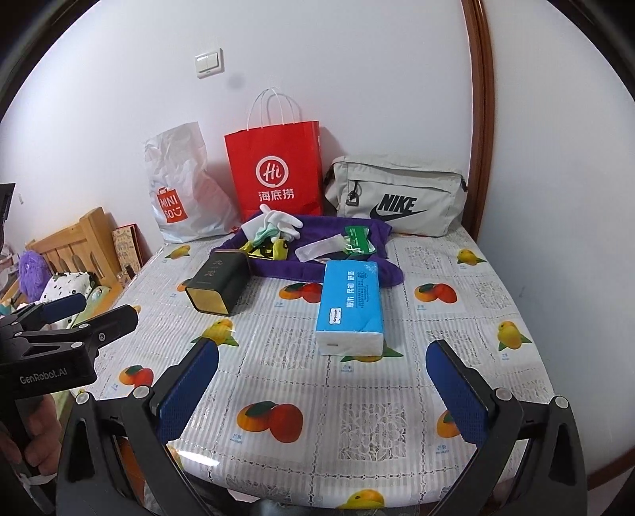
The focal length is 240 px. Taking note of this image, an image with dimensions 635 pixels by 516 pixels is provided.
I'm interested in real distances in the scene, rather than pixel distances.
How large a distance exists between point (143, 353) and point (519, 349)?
0.638 meters

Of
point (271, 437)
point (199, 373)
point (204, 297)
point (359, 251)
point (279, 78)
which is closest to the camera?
point (199, 373)

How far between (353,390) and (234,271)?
281mm

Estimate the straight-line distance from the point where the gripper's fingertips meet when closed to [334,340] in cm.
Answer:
19.1

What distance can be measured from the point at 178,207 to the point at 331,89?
52.4 cm

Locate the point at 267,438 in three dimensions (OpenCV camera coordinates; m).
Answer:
(-0.066, 0.201, 0.236)

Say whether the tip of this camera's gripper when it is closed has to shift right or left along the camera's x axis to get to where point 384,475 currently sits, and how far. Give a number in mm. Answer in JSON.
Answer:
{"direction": "right", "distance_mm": 66}

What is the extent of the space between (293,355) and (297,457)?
151 millimetres

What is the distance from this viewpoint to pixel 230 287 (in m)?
0.407

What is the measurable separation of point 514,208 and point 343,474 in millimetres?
702

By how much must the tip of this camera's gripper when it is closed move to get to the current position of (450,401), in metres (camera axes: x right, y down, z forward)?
(0.052, 0.018, -0.048)

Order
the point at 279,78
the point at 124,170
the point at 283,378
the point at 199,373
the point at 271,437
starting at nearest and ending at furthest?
the point at 199,373 → the point at 271,437 → the point at 283,378 → the point at 279,78 → the point at 124,170

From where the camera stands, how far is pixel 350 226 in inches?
22.45

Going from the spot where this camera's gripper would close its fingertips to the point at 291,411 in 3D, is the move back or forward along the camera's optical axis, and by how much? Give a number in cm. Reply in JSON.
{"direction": "forward", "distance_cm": 13.8}

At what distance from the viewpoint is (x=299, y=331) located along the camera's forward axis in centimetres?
37.6

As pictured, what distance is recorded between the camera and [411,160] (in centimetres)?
57.4

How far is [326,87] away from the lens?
54.1 centimetres

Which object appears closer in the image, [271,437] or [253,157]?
[271,437]

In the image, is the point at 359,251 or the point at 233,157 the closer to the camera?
the point at 359,251

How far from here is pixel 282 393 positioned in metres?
0.288

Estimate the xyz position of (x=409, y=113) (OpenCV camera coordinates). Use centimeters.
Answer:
(25.1, -45.2, 57.0)

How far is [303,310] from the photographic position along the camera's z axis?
41.1cm

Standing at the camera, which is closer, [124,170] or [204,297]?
[204,297]

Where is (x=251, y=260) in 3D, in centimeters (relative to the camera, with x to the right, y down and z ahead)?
(-14.3, -1.8, 47.6)

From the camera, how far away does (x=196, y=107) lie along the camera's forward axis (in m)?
0.558

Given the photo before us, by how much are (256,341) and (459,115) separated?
0.805 meters

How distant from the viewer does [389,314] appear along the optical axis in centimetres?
38.8
